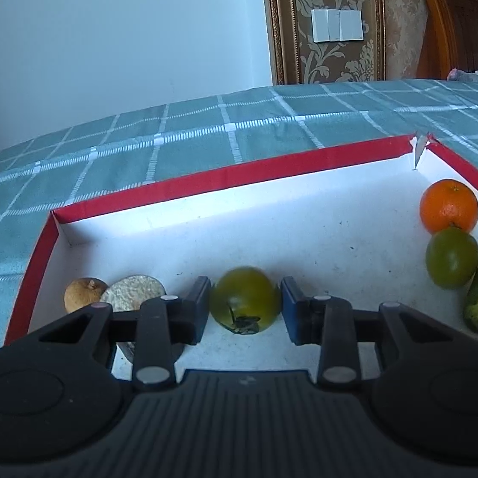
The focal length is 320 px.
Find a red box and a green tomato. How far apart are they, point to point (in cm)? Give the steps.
Red box: at (179, 184), depth ≈ 22.9 cm
Green tomato: at (246, 299), depth ≈ 13.9 cm
Difference across the image ≈ 7.5 cm
Depth difference = 22.9 - 13.9 = 9.0 cm
Straight-line distance = √(difference across the image² + depth difference²) = √(7.5² + 9.0²) = 11.7 cm
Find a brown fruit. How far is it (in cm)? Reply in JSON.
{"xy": [83, 293], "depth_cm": 15.2}
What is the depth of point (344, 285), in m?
0.175
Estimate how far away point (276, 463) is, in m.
0.038
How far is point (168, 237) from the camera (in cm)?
22.1
